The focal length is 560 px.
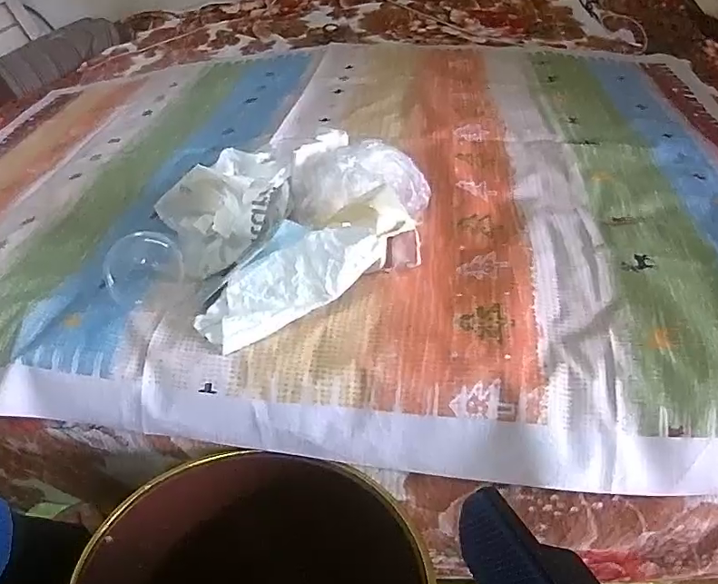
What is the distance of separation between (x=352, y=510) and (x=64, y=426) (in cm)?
25.4

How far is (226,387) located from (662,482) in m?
0.319

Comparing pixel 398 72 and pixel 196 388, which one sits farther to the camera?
pixel 398 72

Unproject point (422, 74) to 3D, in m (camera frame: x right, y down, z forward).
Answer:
(0.115, -0.348, 0.856)

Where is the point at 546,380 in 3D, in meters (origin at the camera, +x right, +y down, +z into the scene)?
(0.130, 0.056, 0.364)

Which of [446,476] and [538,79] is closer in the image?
[446,476]

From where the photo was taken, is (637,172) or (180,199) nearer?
(180,199)

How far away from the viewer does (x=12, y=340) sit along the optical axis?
43.2 cm

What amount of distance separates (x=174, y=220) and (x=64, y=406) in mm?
188

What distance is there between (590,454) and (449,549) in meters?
0.147

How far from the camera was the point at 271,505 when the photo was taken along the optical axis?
16.65 inches

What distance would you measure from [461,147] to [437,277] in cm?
25.2

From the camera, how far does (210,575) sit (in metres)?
0.451

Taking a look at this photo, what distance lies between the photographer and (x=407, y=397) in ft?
1.216

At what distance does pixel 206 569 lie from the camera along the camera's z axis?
444mm

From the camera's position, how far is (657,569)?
380 mm

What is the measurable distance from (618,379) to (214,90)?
80.8cm

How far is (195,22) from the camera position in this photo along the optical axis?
4.215 ft

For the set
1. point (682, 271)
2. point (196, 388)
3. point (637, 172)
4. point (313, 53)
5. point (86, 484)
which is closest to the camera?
point (196, 388)

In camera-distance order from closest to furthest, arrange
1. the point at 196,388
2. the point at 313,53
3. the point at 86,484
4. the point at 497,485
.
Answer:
the point at 497,485 → the point at 196,388 → the point at 86,484 → the point at 313,53

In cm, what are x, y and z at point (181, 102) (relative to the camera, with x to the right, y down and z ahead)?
(-29.1, -33.2, 88.7)

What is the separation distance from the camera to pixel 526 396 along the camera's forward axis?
14.04 inches

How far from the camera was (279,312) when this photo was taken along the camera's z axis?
15.53 inches
